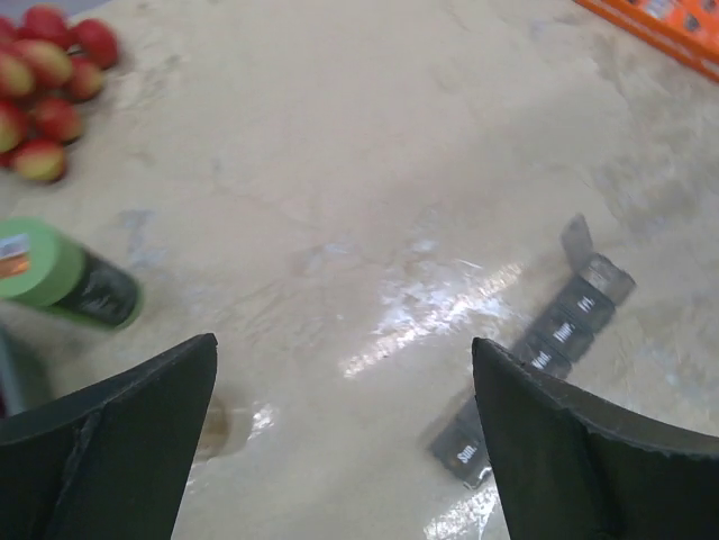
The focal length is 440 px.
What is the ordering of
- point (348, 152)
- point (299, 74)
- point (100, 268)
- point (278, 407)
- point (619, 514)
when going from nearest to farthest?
1. point (619, 514)
2. point (100, 268)
3. point (278, 407)
4. point (348, 152)
5. point (299, 74)

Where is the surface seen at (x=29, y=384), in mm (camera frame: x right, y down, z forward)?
(-223, 73, 287)

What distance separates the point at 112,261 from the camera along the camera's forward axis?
358 millimetres

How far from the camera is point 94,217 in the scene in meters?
0.370

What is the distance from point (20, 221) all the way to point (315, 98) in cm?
25.6

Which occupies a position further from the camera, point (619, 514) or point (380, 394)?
point (380, 394)

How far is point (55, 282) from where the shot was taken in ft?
0.826

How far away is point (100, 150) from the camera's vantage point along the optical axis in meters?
0.390

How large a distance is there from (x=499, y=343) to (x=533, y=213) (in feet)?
0.386

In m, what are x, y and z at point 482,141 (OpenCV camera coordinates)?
(0.105, -0.119, 0.395)

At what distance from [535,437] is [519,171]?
333mm

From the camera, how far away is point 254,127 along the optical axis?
398 mm

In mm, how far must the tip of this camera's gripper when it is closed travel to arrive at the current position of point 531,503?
74

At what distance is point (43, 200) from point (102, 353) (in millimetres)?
151

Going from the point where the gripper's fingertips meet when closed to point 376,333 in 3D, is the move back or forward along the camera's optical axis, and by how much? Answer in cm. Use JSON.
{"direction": "forward", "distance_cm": 19.2}

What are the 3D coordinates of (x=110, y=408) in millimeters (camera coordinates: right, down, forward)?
(-50, 27, 85)

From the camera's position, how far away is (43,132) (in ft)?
1.181

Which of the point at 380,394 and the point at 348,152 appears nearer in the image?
the point at 380,394

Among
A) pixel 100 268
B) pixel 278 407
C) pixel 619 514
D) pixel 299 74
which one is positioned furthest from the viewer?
pixel 299 74

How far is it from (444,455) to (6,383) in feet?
0.916

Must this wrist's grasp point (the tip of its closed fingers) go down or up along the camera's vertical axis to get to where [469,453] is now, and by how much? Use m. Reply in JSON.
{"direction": "down", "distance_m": 0.096}

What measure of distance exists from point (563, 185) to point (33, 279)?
39.3 centimetres

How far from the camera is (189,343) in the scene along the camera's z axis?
0.128 meters

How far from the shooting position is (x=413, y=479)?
0.308 metres

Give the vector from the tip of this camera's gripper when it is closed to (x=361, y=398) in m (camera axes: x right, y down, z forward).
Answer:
(0.004, 0.068, 0.177)

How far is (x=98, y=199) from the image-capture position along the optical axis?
37.5 cm

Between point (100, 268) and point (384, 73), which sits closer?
point (100, 268)
